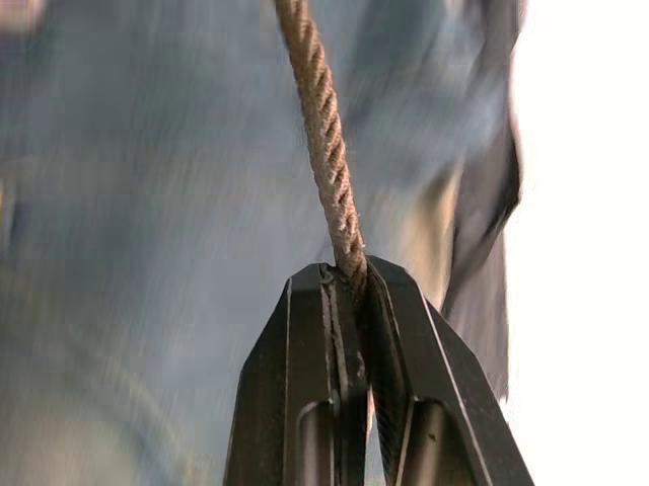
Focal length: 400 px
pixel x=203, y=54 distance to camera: 18 cm.
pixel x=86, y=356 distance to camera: 16 cm.
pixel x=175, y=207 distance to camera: 18 cm.
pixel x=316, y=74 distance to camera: 8 cm.
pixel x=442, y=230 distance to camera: 33 cm.
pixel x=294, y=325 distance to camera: 7 cm.
